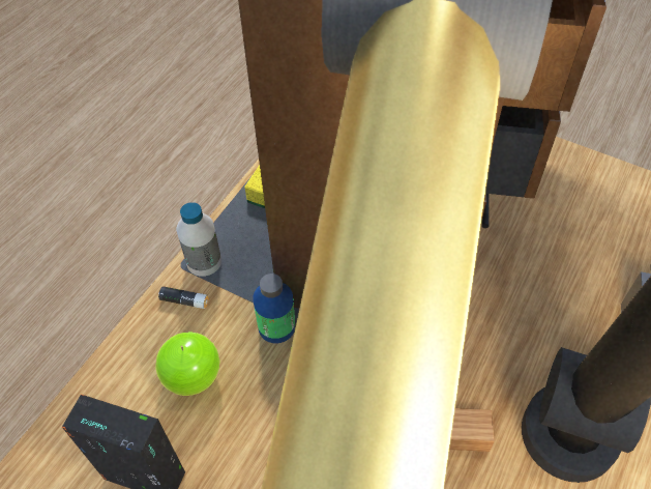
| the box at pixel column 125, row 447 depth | 75 cm. |
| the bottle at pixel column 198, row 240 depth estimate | 101 cm. |
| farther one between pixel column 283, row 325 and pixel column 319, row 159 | Pixel column 283, row 325. |
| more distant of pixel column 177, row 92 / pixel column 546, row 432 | Pixel column 177, row 92. |
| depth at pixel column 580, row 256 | 110 cm. |
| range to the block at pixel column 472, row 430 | 89 cm. |
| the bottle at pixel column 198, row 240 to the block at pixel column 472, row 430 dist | 46 cm. |
